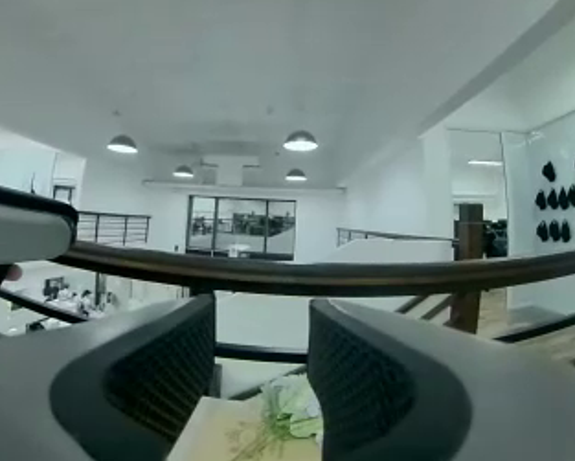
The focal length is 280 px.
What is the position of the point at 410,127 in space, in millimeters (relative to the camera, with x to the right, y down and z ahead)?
(1380, -1082, 2783)

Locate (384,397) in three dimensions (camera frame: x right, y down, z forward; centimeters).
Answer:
(2.7, 4.7, 7.3)

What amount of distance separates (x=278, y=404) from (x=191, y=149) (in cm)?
585.2

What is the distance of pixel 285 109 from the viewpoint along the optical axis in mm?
4353

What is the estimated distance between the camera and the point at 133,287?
436.5cm

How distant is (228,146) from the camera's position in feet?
17.95

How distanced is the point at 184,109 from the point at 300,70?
2137mm

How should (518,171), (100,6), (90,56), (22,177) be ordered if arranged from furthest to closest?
(22,177) > (518,171) > (90,56) > (100,6)

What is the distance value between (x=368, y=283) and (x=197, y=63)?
3676 millimetres

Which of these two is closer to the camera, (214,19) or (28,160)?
(214,19)

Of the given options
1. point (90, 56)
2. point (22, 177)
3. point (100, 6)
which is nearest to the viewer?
point (100, 6)

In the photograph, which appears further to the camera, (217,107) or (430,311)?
(217,107)

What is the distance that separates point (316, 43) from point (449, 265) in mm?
3233

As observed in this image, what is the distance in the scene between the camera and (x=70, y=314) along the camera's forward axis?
70.2 centimetres

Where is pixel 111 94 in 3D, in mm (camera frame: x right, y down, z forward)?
(-2956, -2145, 3700)

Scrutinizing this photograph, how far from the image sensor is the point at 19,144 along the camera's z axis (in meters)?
3.93

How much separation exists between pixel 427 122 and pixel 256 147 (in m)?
3.78

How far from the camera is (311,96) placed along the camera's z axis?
4.01 m

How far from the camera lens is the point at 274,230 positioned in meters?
5.96

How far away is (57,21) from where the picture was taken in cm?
203.7

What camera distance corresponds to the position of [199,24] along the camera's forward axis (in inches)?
97.98

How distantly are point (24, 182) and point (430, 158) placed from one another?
693.5cm

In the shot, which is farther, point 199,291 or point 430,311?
point 430,311
